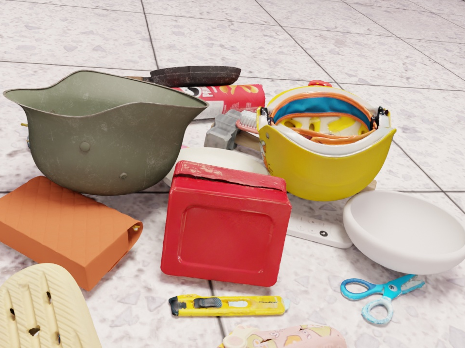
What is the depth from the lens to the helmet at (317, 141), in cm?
72.9
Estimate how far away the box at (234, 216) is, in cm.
58.3
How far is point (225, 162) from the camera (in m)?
0.709
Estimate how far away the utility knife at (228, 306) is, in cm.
55.0
